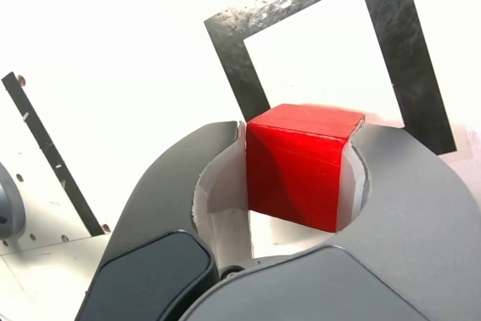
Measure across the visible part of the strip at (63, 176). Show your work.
Actual span ~ 15.0 cm
Opposite edges: (6, 75), (97, 234)
Span in pixels = sqrt((97 - 6)**2 + (234 - 75)**2) = 183 px
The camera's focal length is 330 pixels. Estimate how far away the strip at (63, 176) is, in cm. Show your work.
Depth = focal length * actual span / span in pixels = 330 * 15.0 / 183 = 27.0 cm
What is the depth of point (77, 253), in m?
0.315
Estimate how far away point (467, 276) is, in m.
0.055
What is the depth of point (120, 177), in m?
0.253
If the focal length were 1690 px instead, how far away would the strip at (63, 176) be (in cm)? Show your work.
Depth = focal length * actual span / span in pixels = 1690 * 15.0 / 183 = 138.5 cm
